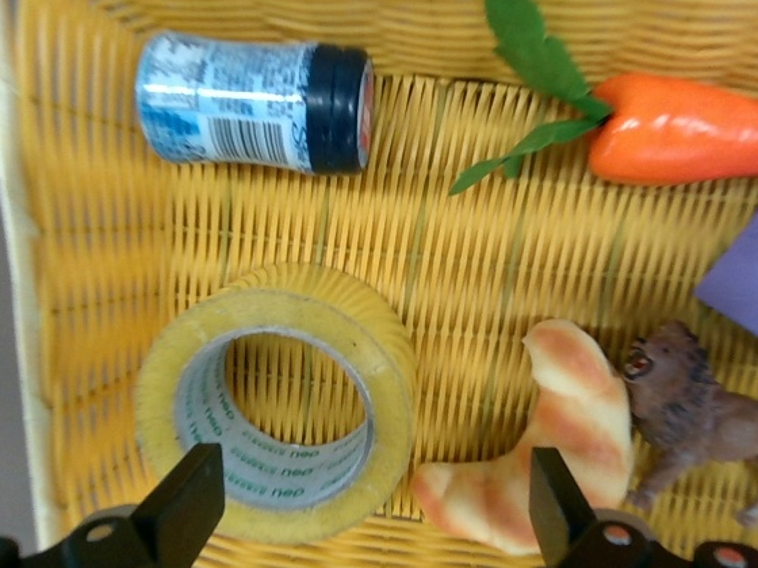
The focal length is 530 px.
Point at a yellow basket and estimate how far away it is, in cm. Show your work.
Location: (122, 235)
Edge pixels: (10, 243), (728, 243)
Size in pixels = 728 − 10 = 718 px
Actual size ≈ 29.0 cm
Distance = focal length × actual size ÷ size in pixels = 530 × 29.0 ÷ 718 = 21.4 cm
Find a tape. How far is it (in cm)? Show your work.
Location: (291, 492)
Edge pixels: (135, 398), (411, 408)
Size in pixels = √((411 − 135)² + (408 − 398)²) = 276 px
Actual size ≈ 10.9 cm
Distance = focal length × actual size ÷ size in pixels = 530 × 10.9 ÷ 276 = 20.9 cm
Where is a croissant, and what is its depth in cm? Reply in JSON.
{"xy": [477, 502], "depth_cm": 23.7}
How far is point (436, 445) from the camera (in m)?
0.261
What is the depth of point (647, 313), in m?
0.240
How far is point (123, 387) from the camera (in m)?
0.240
